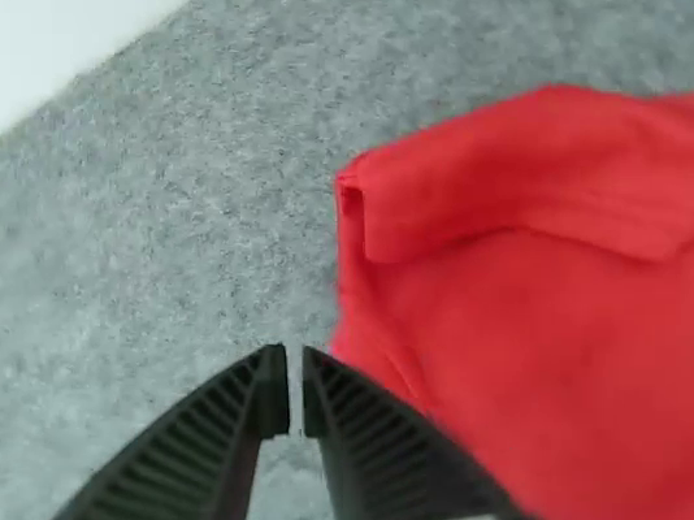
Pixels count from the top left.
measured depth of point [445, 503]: 3 in
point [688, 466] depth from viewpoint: 7 in
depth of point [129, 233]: 10 in
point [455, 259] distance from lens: 8 in
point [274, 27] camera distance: 10 in
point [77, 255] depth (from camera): 10 in
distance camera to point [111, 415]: 9 in
